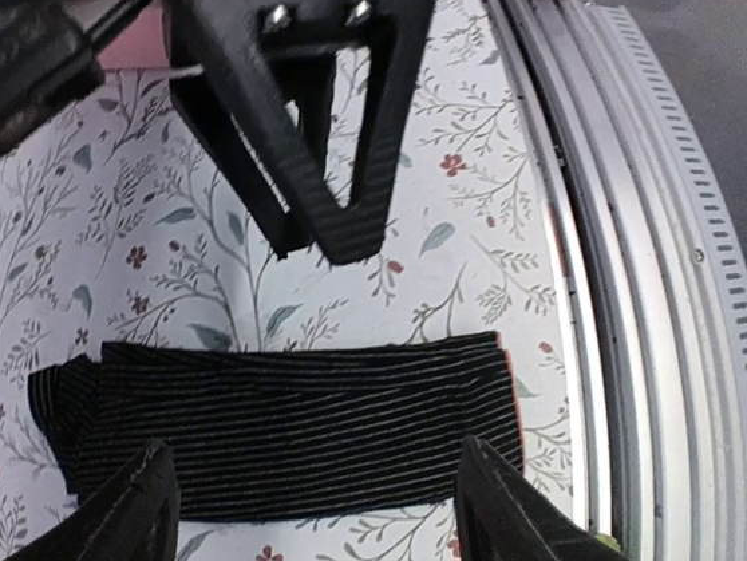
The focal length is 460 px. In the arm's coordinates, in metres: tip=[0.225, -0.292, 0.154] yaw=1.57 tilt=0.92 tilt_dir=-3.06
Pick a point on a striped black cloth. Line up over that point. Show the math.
Striped black cloth: pixel (279, 435)
Going straight down, the gripper lands at: (347, 456)
Offset right in the image ~ -0.036 m
Offset up in the image ~ 0.012 m
Image right, in the arm's axes = (cos(yaw), sin(yaw)) = (cos(1.57), sin(1.57)) = (0.001, 1.000)
Image up, in the arm's axes = (-sin(yaw), cos(yaw)) = (-1.000, 0.001)
Move = offset right * image right + offset up * image up = -0.036 * (0.001, 1.000) + 0.012 * (-1.000, 0.001) = (-0.012, -0.036) m
Goal = tip + move = (0.225, -0.292) + (-0.012, -0.036) = (0.213, -0.328) m
Length of the move = sqrt((-0.012)**2 + (-0.036)**2) = 0.038 m
Lined up before the move (within 0.02 m)? 0.038 >= 0.02, so no
